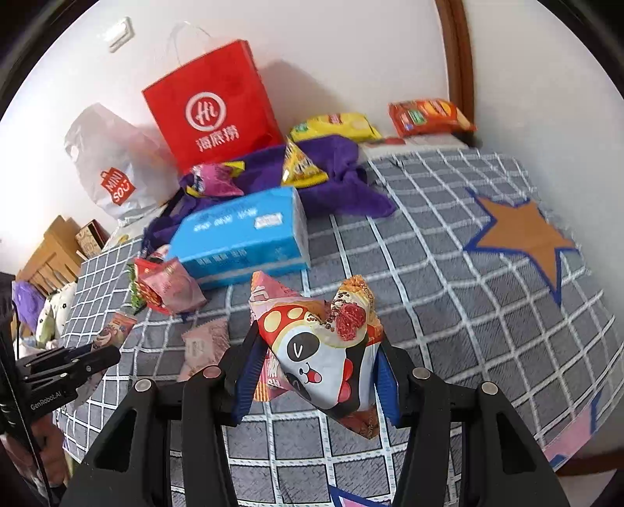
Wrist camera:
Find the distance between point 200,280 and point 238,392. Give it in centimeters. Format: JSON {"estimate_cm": 20.5}
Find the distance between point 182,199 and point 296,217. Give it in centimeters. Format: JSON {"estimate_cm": 33.2}
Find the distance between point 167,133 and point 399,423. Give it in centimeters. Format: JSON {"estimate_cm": 56.5}
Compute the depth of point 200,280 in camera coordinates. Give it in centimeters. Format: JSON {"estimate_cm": 24.5}
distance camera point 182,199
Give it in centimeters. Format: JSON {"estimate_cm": 42.3}
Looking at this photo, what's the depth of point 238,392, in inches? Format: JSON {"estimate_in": 2.7}
